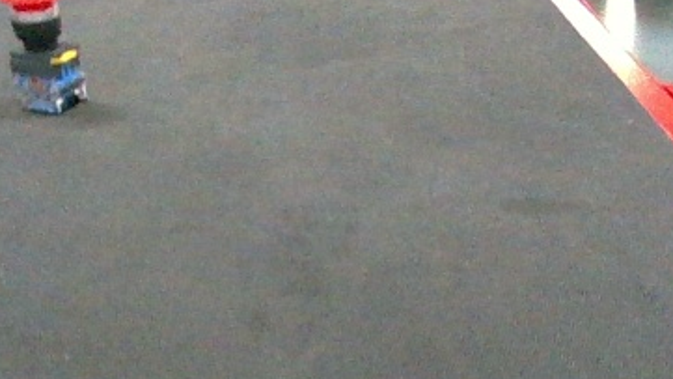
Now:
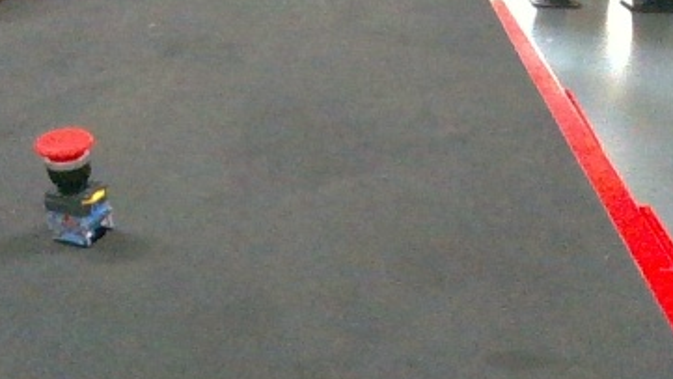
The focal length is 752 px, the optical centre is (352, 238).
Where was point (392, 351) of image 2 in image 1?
[394, 200]
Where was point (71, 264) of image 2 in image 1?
[39, 128]
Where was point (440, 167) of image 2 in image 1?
[445, 55]
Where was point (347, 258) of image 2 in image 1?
[344, 125]
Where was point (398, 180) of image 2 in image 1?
[399, 65]
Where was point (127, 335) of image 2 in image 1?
[97, 186]
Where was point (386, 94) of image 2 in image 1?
[386, 0]
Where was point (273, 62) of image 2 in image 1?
out of view
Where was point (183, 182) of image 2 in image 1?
[166, 65]
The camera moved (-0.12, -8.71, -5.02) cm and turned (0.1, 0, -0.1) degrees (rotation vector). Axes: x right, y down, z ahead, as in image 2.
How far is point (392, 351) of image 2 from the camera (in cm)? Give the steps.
Same point in image 1: (394, 200)
Lens distortion: small
Without the rotation = (394, 200) rotated by (-0.1, 0, 0.1) degrees = (394, 201)
Shift in y = 201 - 351 = -150 px
Pixels from centre = 201 - 238 = -37 px
Depth = (focal length × move down - pixels from centre × move ahead) / shift = (752 × (-8.71) - (-37) × (-5.02)) / (-150) = (-6549.92 - 185.74) / (-150) = -6735.66 / (-150) = 44.9 cm
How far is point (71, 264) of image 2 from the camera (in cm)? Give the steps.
Same point in image 1: (39, 128)
Lens distortion: small
Without the rotation = (39, 128) rotated by (-0.1, 0, 0.1) degrees = (39, 129)
Shift in y = 129 - 264 = -135 px
Pixels from centre = 129 - 238 = -109 px
Depth = (focal length × move down - pixels from centre × move ahead) / shift = (752 × (-8.71) - (-109) × (-5.02)) / (-135) = (-6549.92 - 547.18) / (-135) = -7097.1 / (-135) = 52.6 cm
